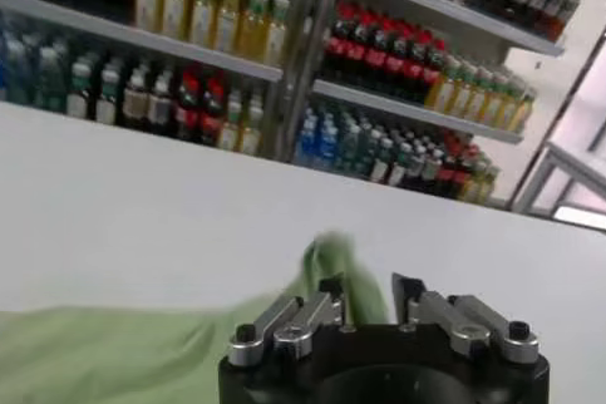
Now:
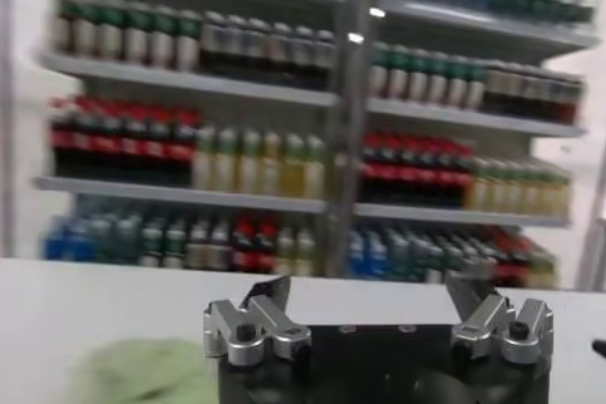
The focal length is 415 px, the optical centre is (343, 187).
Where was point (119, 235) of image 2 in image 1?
[41, 65]
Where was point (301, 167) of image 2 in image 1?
[262, 26]
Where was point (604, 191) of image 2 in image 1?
[561, 115]
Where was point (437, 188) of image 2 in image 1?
[402, 79]
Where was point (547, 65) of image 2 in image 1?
out of view
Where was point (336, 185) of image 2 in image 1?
[297, 53]
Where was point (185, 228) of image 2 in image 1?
[122, 71]
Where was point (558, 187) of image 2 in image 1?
[520, 103]
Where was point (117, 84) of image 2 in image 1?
out of view
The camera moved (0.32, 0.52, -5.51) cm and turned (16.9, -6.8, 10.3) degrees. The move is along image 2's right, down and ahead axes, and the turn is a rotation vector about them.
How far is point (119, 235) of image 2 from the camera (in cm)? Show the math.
Same point in image 1: (41, 65)
Lens distortion: small
Corrected for the turn = (41, 65) rotated by (-16.9, 6.8, -10.3) degrees = (112, 240)
Shift in x = 112 − 119 = -7 px, too small to triangulate
Depth by eye ≈ 133.2 cm
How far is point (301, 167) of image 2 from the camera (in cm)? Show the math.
Same point in image 1: (262, 26)
Lens distortion: small
Corrected for the turn = (262, 26) rotated by (-16.9, 6.8, -10.3) degrees = (301, 168)
Shift in y = 168 − 167 = 1 px, too small to triangulate
Depth by eye ≈ 141.8 cm
